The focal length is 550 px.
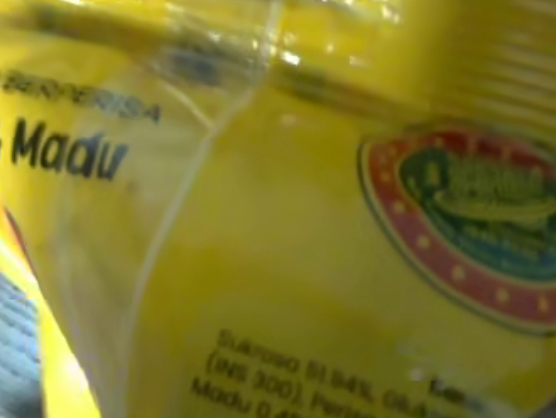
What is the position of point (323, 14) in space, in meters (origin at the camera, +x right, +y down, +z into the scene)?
(0.007, -0.032, 0.092)

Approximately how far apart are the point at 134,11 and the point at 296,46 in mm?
28

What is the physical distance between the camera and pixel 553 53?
0.093m

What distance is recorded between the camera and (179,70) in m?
0.091

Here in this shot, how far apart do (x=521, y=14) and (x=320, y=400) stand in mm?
69

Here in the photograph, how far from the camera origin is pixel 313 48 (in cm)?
9.3

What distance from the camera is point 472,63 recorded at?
0.308 ft

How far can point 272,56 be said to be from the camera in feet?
0.305

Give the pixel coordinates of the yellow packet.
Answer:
[379,259]

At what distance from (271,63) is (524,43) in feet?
0.137

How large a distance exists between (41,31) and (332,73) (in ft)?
0.163

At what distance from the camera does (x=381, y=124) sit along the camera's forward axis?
0.092 meters

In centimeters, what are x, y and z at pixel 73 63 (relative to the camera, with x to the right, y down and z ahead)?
(-3.3, -2.4, 8.8)

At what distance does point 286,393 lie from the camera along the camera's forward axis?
67mm

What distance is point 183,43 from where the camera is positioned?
93 mm
